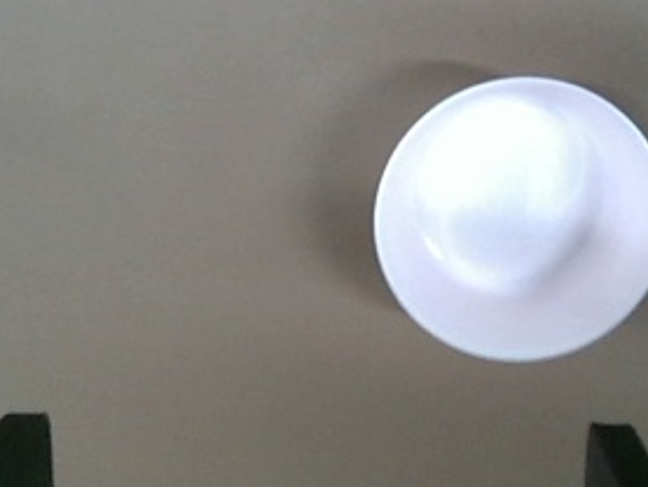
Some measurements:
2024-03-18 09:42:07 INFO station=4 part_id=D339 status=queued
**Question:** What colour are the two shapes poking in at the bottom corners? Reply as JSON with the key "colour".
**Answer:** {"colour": "black"}

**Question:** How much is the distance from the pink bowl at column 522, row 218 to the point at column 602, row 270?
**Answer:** 0.04 m.

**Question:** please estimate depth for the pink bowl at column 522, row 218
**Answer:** 0.41 m.

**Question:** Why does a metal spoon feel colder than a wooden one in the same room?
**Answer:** Metal conducts heat away from your hand faster than wood does.

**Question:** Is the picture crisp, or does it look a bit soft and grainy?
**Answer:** It looks a bit soft and grainy.

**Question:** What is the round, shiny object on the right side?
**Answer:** It looks like a pale bowl or dish.

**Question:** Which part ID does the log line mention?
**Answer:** D339

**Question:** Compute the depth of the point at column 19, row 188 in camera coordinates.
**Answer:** 0.42 m.

